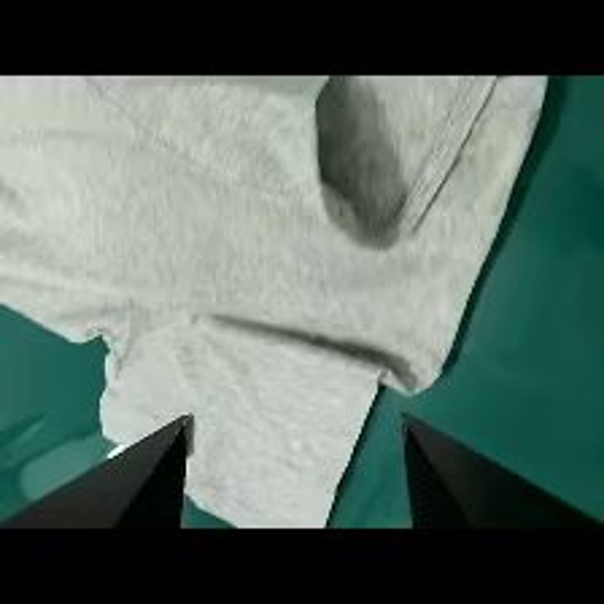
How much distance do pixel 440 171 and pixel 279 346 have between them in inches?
4.59

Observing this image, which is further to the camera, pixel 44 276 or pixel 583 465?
pixel 44 276

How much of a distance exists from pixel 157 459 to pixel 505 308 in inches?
6.96

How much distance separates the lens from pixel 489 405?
276 mm

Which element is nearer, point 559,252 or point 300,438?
point 559,252

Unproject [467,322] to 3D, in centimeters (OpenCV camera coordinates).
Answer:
(8.9, -0.6, 26.7)

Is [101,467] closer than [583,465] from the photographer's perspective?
Yes

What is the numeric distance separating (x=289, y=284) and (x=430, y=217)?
7.6 cm

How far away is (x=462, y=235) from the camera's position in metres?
0.250

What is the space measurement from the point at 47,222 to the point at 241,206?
15.0 cm

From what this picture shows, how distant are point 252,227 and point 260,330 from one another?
0.053 m

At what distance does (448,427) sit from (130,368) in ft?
0.654

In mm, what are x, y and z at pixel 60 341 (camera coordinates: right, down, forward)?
(-139, 4, 424)

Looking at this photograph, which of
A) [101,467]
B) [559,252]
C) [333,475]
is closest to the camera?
[101,467]

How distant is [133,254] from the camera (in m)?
0.353

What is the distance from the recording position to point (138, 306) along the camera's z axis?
36.6 cm

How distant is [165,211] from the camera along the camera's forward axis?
12.90 inches

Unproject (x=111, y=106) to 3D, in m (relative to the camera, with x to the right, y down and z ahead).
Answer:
(-0.079, -0.120, 0.323)

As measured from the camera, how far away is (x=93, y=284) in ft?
1.249

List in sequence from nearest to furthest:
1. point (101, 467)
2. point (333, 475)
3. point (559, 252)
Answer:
1. point (101, 467)
2. point (559, 252)
3. point (333, 475)

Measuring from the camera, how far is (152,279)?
35.2 cm

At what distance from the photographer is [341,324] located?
293 mm

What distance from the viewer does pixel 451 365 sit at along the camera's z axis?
27.8 cm
